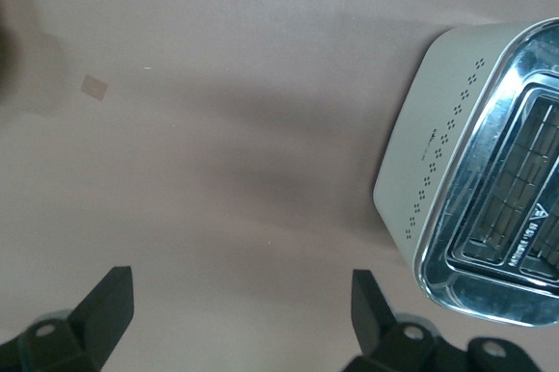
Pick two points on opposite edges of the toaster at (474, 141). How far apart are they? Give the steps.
True size ≈ 26.3 cm
Edge pixels: (474, 26), (474, 315)
Apparent size = 315 - 26 = 289 px
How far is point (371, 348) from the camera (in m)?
0.116
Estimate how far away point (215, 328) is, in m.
0.552
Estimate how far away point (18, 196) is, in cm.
50.5
